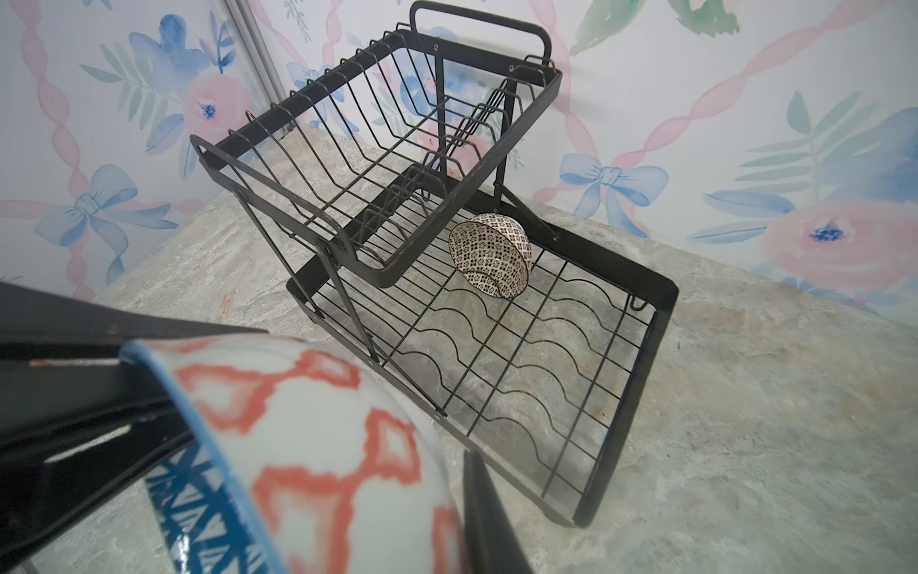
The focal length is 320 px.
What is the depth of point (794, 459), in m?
0.34
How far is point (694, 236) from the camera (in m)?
0.47
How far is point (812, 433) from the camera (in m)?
0.35
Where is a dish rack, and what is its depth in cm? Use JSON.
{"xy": [527, 371], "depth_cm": 39.9}
